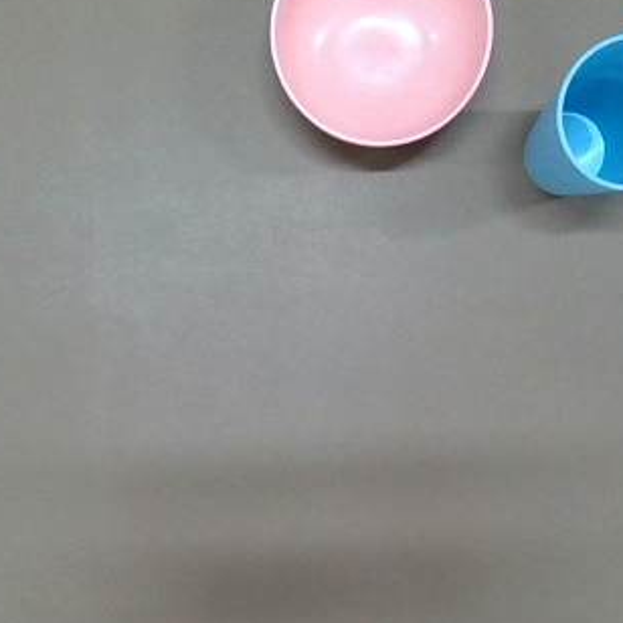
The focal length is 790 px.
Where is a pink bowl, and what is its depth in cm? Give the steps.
Pixel: (379, 37)
Edge pixels: (270, 43), (492, 43)
Span in the image = 492 - 270 = 222 px
True span: about 13.6 cm
Distance = focal length * true span / span in the image = 790 * 13.6 / 222 = 48.4 cm
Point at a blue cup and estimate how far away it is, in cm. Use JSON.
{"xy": [617, 118], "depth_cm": 49.8}
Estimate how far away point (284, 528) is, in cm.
56.5
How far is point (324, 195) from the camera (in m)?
0.537
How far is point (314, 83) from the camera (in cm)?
50.7
